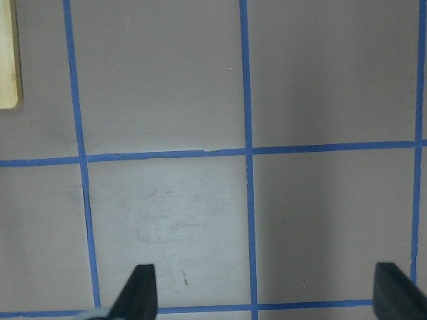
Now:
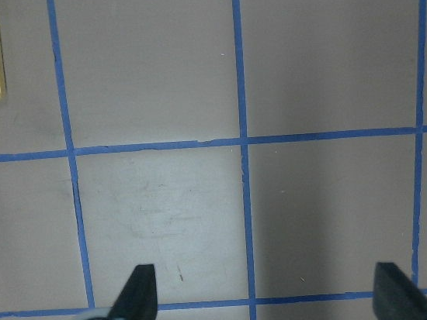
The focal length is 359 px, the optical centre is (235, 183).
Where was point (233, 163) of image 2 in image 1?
[238, 172]
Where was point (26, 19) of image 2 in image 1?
[43, 32]
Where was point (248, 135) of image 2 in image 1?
[253, 145]
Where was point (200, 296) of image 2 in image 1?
[204, 300]
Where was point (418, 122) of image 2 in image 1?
[417, 135]
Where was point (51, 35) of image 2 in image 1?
[67, 47]
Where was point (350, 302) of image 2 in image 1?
[350, 310]
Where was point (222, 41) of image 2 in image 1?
[230, 56]
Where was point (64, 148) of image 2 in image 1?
[77, 155]
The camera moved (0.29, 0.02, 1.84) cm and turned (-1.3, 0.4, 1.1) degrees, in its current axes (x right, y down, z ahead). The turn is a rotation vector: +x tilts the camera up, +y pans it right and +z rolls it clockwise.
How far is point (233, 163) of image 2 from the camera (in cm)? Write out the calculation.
Same point in image 1: (238, 172)
Lens distortion: small
Corrected for the turn = (238, 172) rotated by (1.3, -0.4, -1.1) degrees = (235, 164)
Disparity in x = 235 - 233 = 2 px, too small to triangulate
Estimated depth ≈ 49.6 cm
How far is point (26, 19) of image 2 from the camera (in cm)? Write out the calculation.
Same point in image 1: (43, 32)
Lens distortion: small
Corrected for the turn = (43, 32) rotated by (1.3, -0.4, -1.1) degrees = (35, 26)
Disparity in x = 35 - 26 = 9 px, too small to triangulate
Estimated depth ≈ 46.8 cm
